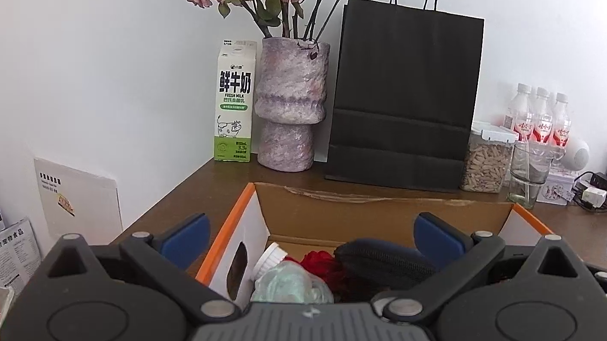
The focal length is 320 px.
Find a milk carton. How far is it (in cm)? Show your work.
Position in the image: (235, 103)
Opposite edges: (230, 161), (238, 40)
Size in pixels = √((238 − 230)² + (161 − 40)²) = 121 px
Actual size ≈ 23.5 cm
Distance = focal length × actual size / size in pixels = 320 × 23.5 / 121 = 62.1 cm
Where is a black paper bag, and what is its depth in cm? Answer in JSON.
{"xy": [405, 103], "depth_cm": 54.3}
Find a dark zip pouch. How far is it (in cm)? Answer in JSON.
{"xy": [384, 256], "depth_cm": 19.3}
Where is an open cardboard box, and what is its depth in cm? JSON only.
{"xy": [357, 214], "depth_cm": 35.1}
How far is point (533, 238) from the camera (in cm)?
28.8
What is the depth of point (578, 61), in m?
0.572
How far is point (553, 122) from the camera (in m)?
0.584
